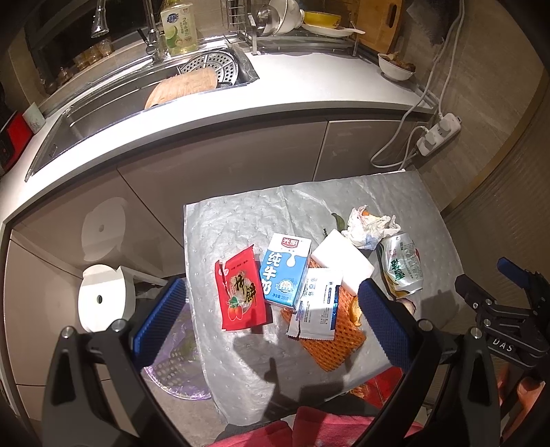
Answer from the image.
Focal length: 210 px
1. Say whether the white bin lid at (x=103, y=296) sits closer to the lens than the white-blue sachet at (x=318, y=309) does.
no
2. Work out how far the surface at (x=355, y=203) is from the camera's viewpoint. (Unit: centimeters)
approx. 41.1 cm
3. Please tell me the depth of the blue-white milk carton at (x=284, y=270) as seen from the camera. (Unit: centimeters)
approx. 29.9 cm
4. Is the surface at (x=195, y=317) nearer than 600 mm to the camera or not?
yes
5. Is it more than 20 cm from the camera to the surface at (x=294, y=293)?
yes
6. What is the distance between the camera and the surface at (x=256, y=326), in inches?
approx. 11.9 in
